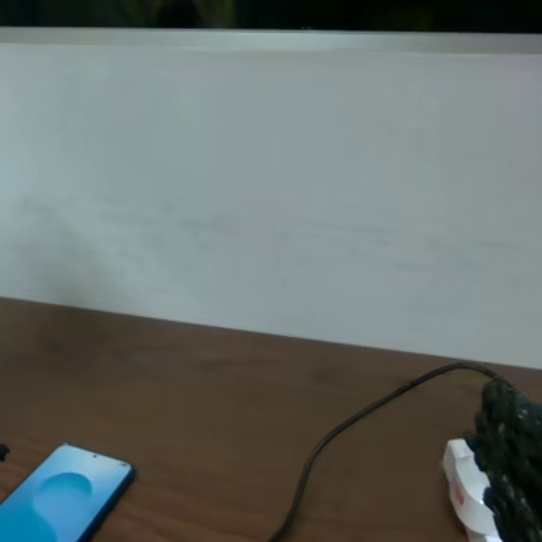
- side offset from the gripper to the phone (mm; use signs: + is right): -113
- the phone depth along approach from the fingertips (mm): 176
